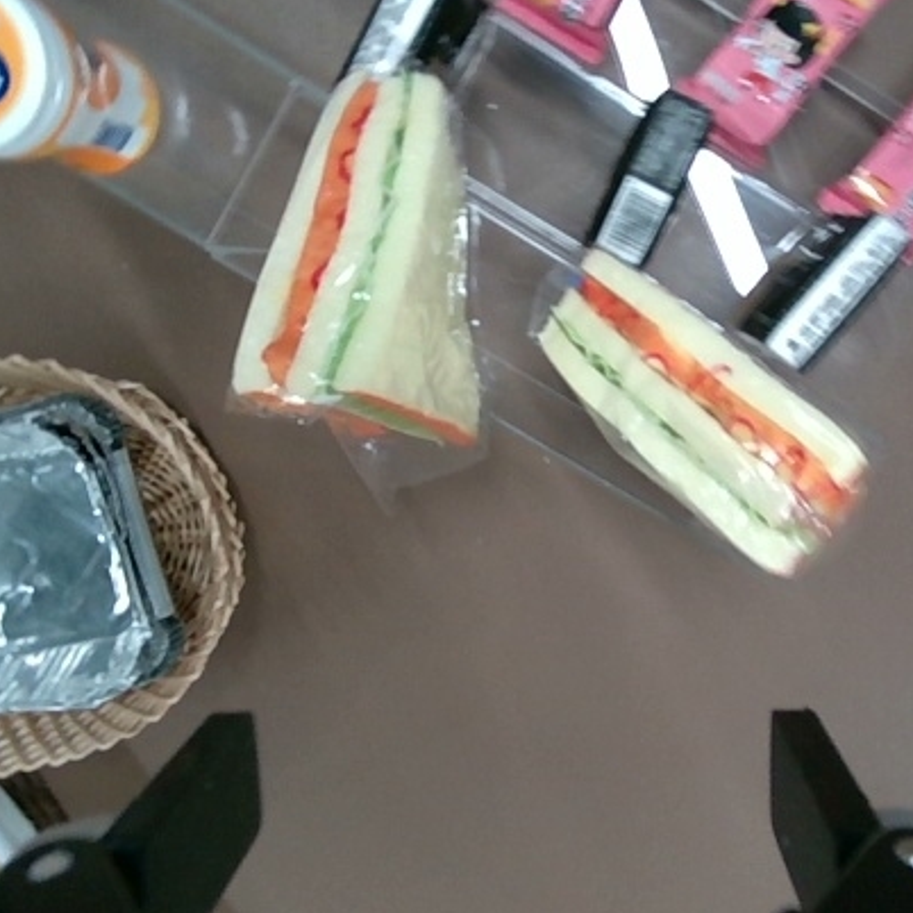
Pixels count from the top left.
Question: In the wrist cam view, is the greener sandwich at (371, 260) up or down from where the gripper points, and by how much (millimeters)? Number only. Positive means up.
Answer: 88

Question: Figure out whether the greener sandwich at (371, 260) lies left or right of the hand.
Answer: left

Question: After a 200 mm push forward along its pointing axis, is the end effector still shy of the greener sandwich at (371, 260)? Answer yes or no.
Answer: no

